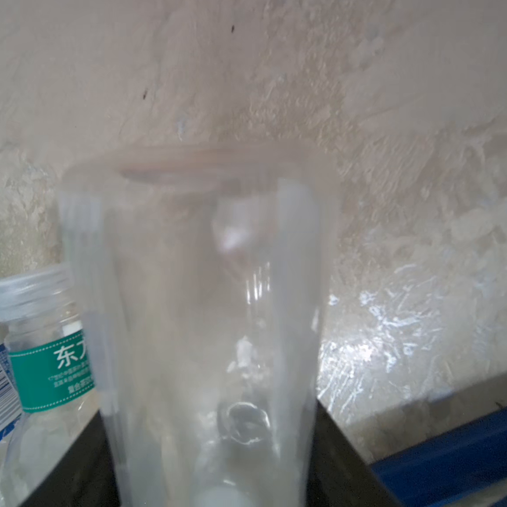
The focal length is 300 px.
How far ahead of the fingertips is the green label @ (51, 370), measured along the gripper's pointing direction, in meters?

0.032

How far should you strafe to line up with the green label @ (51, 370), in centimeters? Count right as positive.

-7.0

